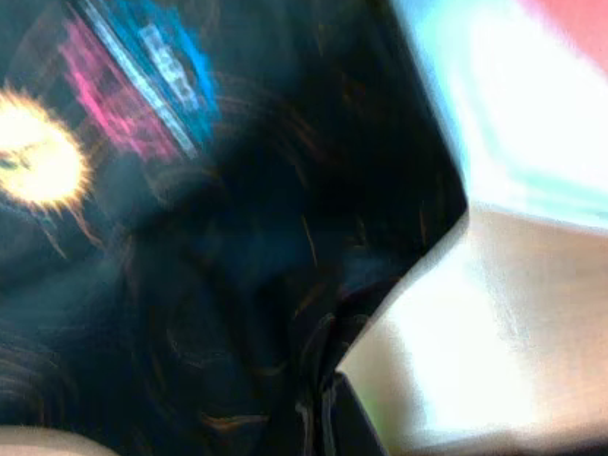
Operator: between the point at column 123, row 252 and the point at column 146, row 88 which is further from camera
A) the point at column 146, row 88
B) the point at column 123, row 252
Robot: B
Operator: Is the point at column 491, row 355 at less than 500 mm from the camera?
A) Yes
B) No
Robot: A
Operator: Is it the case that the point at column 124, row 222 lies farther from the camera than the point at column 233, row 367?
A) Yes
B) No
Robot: B
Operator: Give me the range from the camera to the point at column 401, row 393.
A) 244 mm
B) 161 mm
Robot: A
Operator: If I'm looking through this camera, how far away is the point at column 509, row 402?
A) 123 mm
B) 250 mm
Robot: B
